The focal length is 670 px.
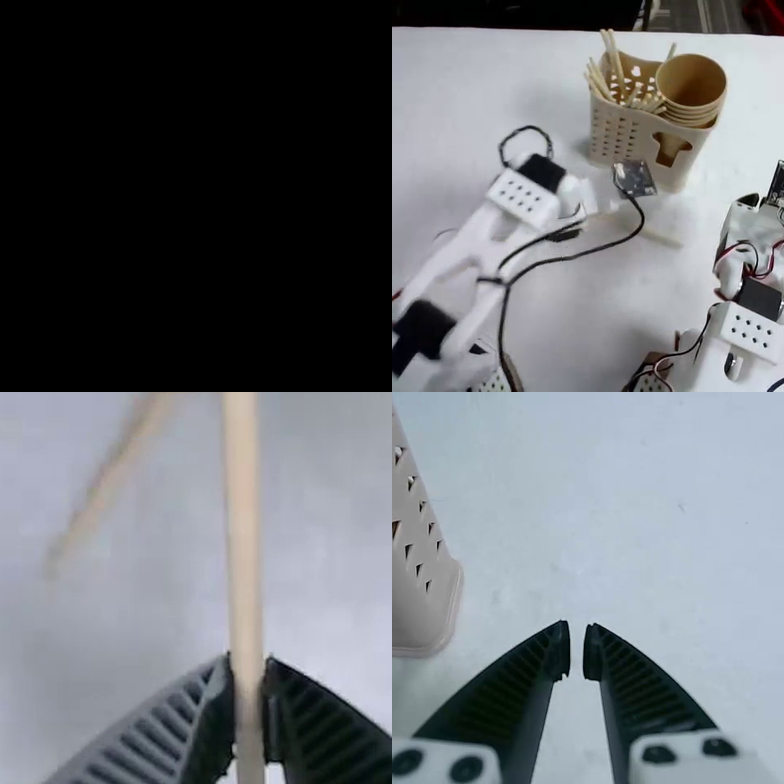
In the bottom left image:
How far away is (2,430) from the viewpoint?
17.8 centimetres

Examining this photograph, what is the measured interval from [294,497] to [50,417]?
6.6 cm

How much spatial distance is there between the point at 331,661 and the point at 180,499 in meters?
0.07

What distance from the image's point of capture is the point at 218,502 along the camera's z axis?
177 millimetres

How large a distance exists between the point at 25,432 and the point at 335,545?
8.7 cm

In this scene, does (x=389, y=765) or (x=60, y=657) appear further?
(x=60, y=657)

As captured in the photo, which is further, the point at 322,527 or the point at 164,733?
the point at 322,527

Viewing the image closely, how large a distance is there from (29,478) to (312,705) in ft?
0.34

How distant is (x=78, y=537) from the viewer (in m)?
0.19

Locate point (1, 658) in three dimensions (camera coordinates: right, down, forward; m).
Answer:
(-0.060, 0.022, 0.217)

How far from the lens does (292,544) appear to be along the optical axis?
0.589 feet

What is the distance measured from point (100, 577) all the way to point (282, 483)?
2.34 inches

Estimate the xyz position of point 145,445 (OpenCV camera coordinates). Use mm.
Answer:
(-13, -37, 173)

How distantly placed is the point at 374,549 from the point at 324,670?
0.04 metres

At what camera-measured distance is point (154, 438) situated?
0.564 feet

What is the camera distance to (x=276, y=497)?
0.17 metres

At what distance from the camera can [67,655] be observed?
8.28 inches

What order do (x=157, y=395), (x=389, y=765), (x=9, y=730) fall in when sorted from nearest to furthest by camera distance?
(x=389, y=765) < (x=157, y=395) < (x=9, y=730)

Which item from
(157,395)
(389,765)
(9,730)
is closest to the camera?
(389,765)

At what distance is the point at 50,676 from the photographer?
21.6cm

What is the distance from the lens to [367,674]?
0.20 metres

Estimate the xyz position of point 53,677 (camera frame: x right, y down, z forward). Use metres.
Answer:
(-0.044, 0.028, 0.216)

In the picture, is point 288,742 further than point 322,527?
No
